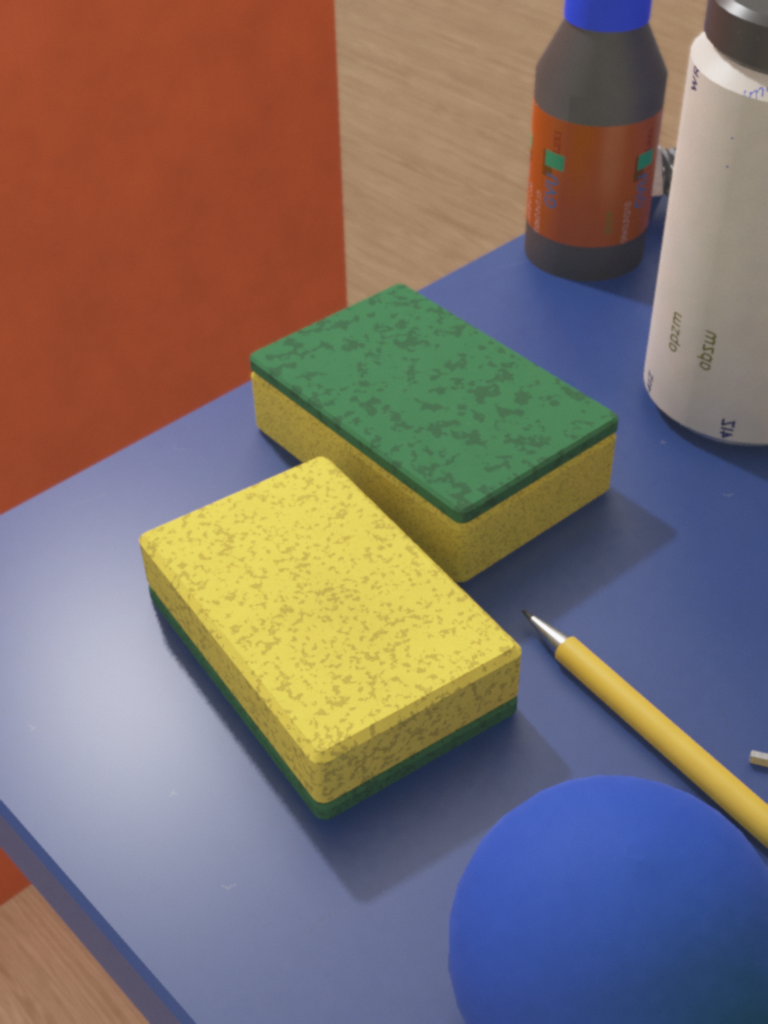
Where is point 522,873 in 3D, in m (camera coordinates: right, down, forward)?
(0.025, 0.066, 0.236)

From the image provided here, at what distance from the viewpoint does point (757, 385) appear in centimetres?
39.7

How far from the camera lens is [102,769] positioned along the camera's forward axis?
0.328 m

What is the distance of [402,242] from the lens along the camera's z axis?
1.887 m

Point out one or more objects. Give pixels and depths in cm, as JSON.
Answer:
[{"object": "sponge", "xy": [436, 425], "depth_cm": 38.3}]

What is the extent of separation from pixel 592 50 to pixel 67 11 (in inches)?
15.82

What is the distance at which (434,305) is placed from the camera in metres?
0.431

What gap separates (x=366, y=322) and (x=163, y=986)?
0.222 metres

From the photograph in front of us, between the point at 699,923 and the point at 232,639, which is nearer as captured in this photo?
the point at 699,923

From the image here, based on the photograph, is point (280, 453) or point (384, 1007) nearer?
point (384, 1007)

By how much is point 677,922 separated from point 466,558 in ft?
0.516

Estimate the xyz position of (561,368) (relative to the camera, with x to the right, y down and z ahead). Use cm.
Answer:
(6.3, -5.1, 45.4)

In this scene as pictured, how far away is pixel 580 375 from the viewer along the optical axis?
0.451 metres

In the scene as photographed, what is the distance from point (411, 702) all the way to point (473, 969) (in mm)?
83

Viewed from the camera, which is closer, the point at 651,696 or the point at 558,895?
the point at 558,895

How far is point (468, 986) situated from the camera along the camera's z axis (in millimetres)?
240

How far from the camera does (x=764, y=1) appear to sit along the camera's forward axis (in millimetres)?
340

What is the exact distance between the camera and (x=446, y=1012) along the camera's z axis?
27.9 cm
